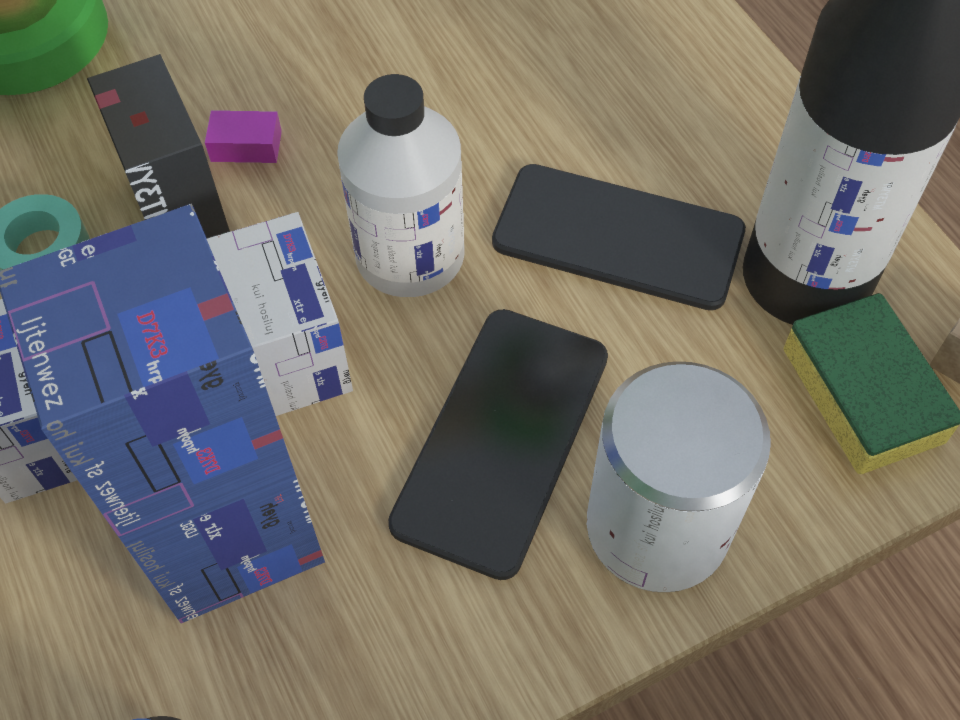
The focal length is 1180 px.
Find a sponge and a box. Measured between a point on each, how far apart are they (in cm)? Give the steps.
Sponge: pixel (871, 383), depth ≈ 62.0 cm
Box: pixel (157, 142), depth ≈ 63.3 cm
Difference across the image ≈ 40.1 cm
Depth difference = 63.3 - 62.0 = 1.3 cm
Straight-line distance = sqrt(difference across the image^2 + depth difference^2) = sqrt(40.1^2 + 1.3^2) = 40.1 cm
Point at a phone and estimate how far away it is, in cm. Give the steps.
Location: (620, 236)
Edges: (505, 203), (734, 266)
Span in the image = sqrt((734 - 505)^2 + (266 - 203)^2) = 238 px
Actual span ≈ 14.1 cm
Depth = focal length * actual span / span in the image = 1180 * 14.1 / 238 = 69.9 cm
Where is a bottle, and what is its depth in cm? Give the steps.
Location: (403, 190)
Edges: (344, 195), (461, 175)
Span in the image = sqrt((461 - 344)^2 + (195 - 175)^2) = 119 px
Actual span ≈ 6.3 cm
Depth = focal length * actual span / span in the image = 1180 * 6.3 / 119 = 62.5 cm
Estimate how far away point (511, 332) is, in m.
0.663
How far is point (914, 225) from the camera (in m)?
0.709
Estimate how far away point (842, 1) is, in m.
0.520
